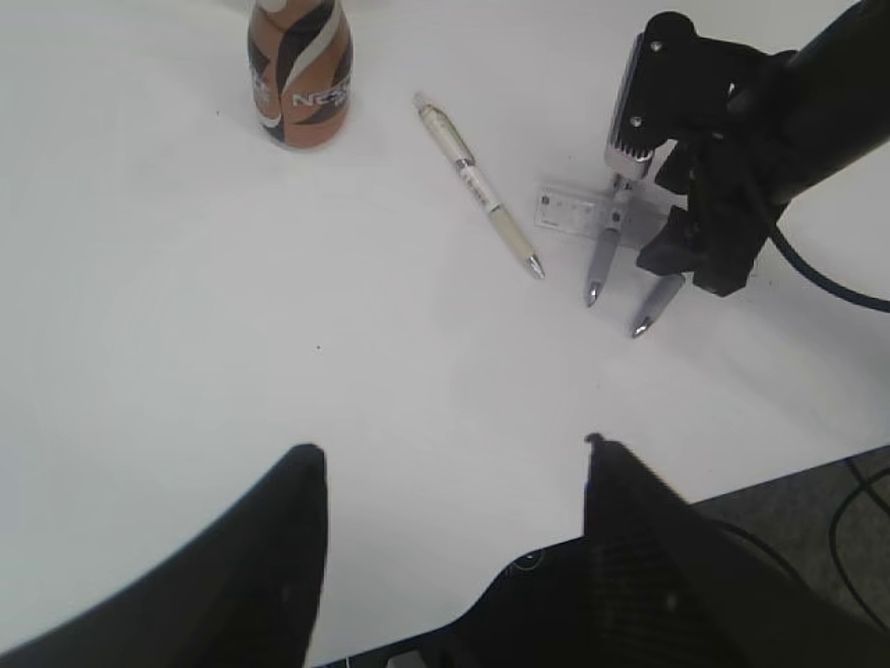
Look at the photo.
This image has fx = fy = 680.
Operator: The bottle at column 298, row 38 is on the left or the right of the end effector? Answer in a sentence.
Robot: To bring the tool in line with the bottle at column 298, row 38, nudge it left.
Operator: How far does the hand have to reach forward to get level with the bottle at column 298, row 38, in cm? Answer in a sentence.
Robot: Along where the gripper points, the separation between its tips and the bottle at column 298, row 38 is 26.5 centimeters.
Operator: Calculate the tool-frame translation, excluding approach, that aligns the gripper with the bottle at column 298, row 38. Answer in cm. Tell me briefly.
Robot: The gripper should go 7.7 centimeters left and 7.6 centimeters up.
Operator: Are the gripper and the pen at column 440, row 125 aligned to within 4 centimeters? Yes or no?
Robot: Yes
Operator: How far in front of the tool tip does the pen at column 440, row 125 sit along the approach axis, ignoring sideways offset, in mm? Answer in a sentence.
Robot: The approach-axis offset between the TCP and the pen at column 440, row 125 is 369 millimeters.
